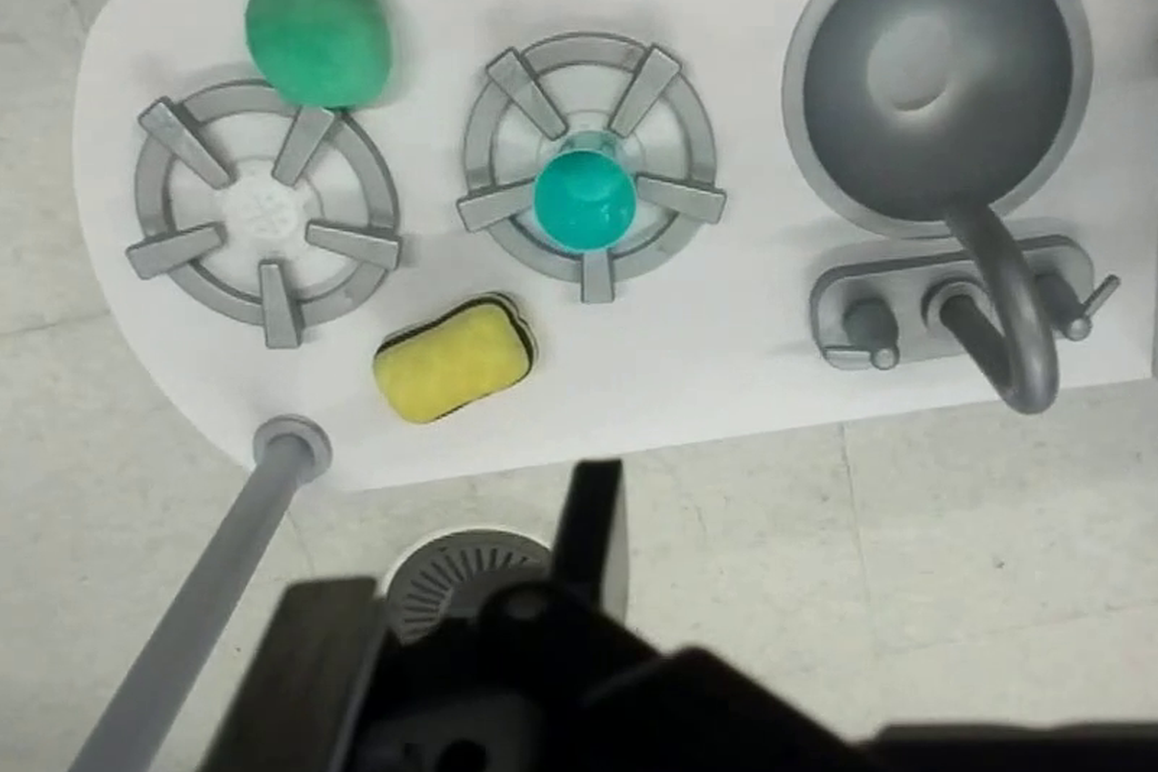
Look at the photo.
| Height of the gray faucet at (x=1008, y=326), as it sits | 17 cm |
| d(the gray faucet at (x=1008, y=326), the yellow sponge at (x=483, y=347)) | 27 cm |
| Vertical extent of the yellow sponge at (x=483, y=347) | 5 cm |
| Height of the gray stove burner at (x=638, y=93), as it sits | 2 cm |
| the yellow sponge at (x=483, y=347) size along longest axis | 8 cm |
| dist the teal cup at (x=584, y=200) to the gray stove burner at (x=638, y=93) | 6 cm |
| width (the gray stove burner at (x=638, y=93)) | 13 cm |
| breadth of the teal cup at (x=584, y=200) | 5 cm |
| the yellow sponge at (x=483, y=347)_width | 5 cm |
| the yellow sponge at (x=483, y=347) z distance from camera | 55 cm |
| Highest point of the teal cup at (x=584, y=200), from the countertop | 3 cm |
